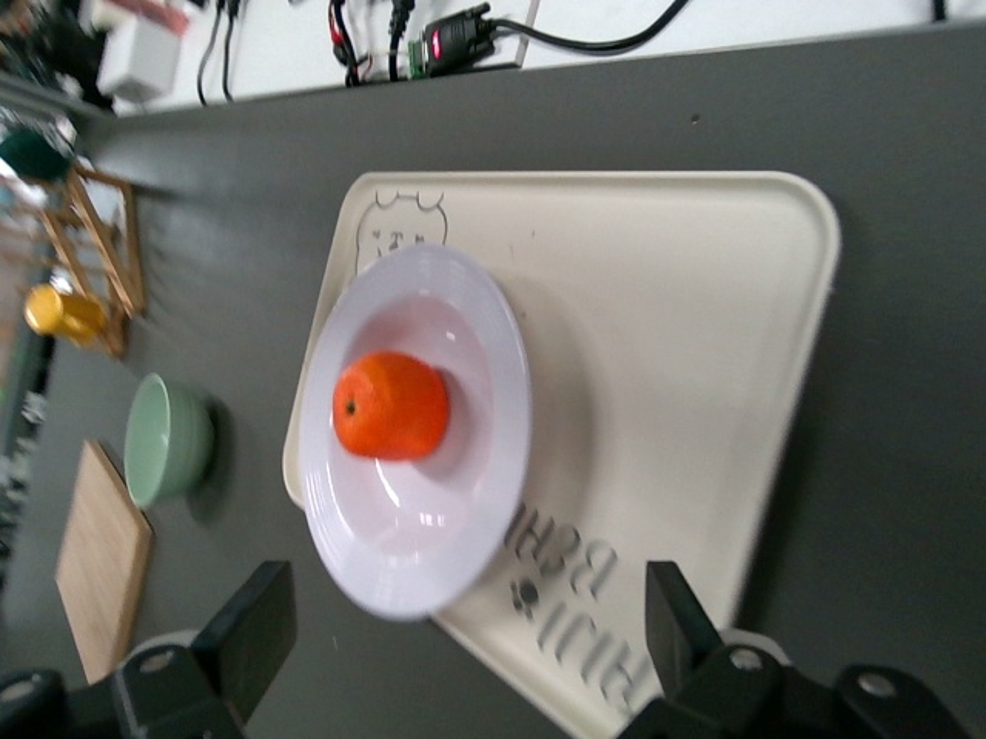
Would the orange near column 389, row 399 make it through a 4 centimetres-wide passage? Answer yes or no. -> no
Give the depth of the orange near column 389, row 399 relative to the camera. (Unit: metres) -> 0.337 metres
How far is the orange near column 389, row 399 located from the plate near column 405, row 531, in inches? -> 3.6 inches
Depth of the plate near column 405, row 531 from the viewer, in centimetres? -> 37.2 centimetres
